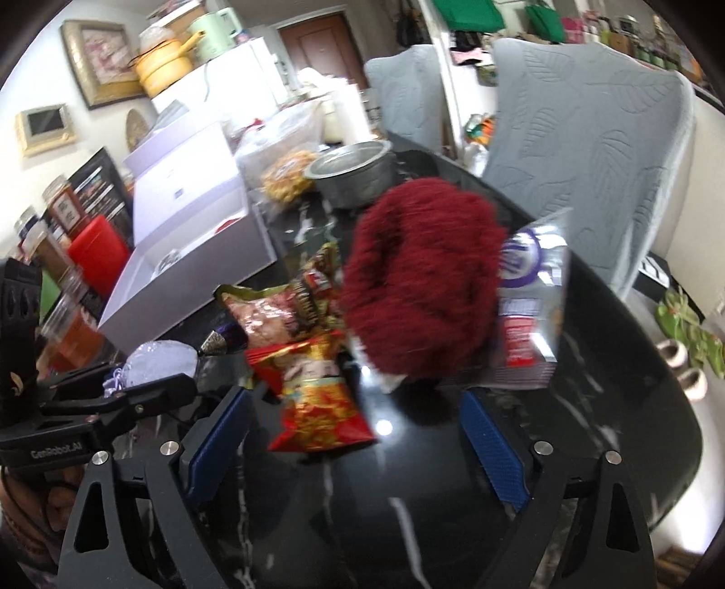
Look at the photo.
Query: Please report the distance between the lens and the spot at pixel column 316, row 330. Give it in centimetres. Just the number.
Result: 16.0
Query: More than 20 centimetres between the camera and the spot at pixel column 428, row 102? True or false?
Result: true
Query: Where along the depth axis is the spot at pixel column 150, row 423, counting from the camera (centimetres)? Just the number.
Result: 17.8
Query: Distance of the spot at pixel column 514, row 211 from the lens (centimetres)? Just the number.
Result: 21.9
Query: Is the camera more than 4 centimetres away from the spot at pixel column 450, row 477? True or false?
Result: true
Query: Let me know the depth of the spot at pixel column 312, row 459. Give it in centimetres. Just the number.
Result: 13.3
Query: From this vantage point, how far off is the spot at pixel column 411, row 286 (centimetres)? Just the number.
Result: 10.4
